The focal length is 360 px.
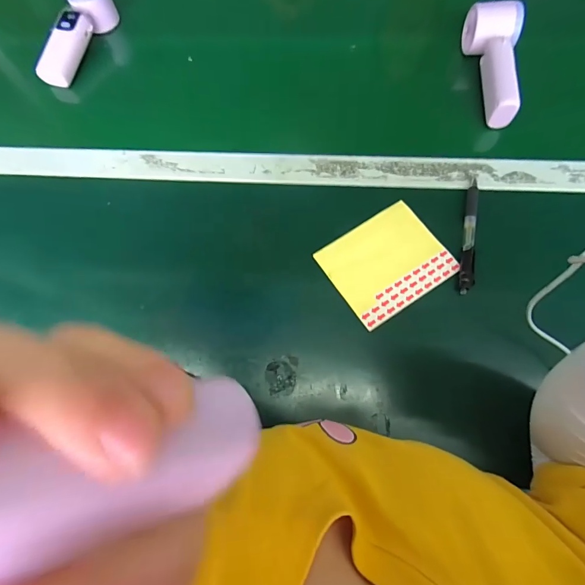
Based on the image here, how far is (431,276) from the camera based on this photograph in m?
0.367

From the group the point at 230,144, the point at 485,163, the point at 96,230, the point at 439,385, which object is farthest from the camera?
the point at 96,230

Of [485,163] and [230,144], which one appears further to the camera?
[230,144]

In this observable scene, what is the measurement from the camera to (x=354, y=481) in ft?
0.755

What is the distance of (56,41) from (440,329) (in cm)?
63.9

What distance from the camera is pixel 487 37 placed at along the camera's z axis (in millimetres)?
425

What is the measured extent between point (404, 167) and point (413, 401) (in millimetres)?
303

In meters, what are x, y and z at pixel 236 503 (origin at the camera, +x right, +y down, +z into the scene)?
(-0.031, 0.118, 0.206)

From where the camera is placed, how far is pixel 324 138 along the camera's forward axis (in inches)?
24.19

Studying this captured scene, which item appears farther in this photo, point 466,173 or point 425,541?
point 466,173

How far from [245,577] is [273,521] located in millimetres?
29

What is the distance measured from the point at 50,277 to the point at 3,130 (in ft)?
3.461

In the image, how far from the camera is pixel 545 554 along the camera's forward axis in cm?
18.4

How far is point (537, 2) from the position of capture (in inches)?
25.06

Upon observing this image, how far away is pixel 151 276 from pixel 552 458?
2.393 ft

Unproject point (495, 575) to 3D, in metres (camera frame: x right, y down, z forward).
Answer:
(0.097, 0.134, 0.174)

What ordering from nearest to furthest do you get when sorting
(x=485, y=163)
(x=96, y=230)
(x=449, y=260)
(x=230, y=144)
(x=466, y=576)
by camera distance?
(x=466, y=576), (x=449, y=260), (x=485, y=163), (x=230, y=144), (x=96, y=230)

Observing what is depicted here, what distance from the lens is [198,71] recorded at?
0.556 m

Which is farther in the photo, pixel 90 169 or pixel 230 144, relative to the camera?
pixel 230 144

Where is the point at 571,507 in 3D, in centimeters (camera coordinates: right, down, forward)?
(16.4, 12.6, 21.3)

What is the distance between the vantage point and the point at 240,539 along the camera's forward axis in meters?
0.189

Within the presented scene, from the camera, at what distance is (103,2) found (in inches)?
19.40

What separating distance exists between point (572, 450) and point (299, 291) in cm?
48.5
